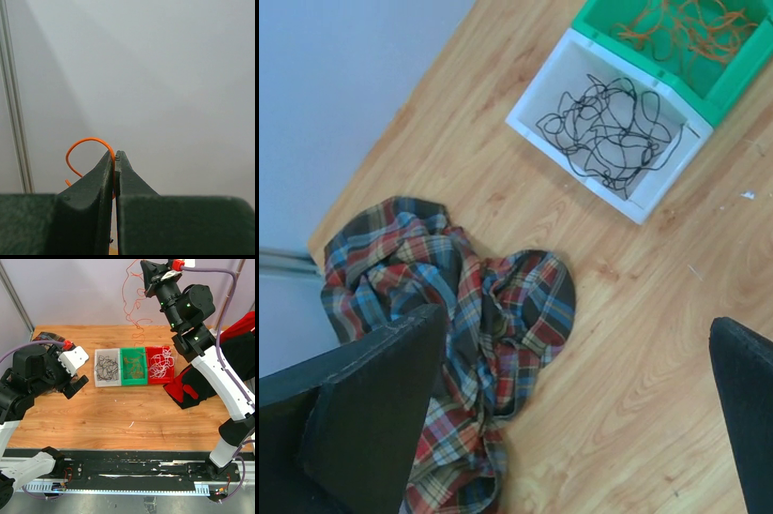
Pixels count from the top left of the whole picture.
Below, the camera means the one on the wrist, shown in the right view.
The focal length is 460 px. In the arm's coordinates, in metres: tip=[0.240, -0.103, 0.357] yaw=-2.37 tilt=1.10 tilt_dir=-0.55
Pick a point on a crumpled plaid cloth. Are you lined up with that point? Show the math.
Crumpled plaid cloth: at (438, 268)
Where the gripper would land, going straight down: (730, 334)
Offset right in the picture: about -0.324 m
Offset up in the picture: about 0.074 m
Picture right, in the arm's axes = (cos(yaw), sin(yaw)) = (cos(-2.37), sin(-2.37)) = (-0.717, -0.697)
Picture up, in the arm's axes = (-sin(yaw), cos(yaw)) = (0.697, -0.717)
Move = offset right * picture right + offset up * picture up = -0.324 * (-0.717, -0.697) + 0.074 * (0.697, -0.717) = (0.284, 0.173) m
Target = tip + move = (0.240, -0.103) + (0.284, 0.173) = (0.524, 0.070) m
Distance to move = sqrt(0.284^2 + 0.173^2) = 0.333 m
Lined up (within 0.02 m)? 0.333 >= 0.02, so no
